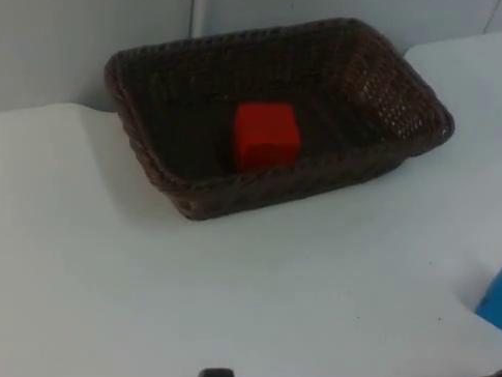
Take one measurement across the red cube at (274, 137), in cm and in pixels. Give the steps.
Real span ≈ 5.6 cm
Endpoints: (235, 137), (299, 137)
Span in the image = 299 − 235 = 64 px
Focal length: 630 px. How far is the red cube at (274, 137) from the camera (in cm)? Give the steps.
Depth = focal length × real span ÷ span in the image = 630 × 5.6 ÷ 64 = 55.1 cm
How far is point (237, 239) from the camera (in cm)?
56.3
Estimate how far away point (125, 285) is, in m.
0.522
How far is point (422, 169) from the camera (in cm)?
64.4
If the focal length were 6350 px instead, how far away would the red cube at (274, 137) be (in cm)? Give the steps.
Depth = focal length × real span ÷ span in the image = 6350 × 5.6 ÷ 64 = 555.6 cm
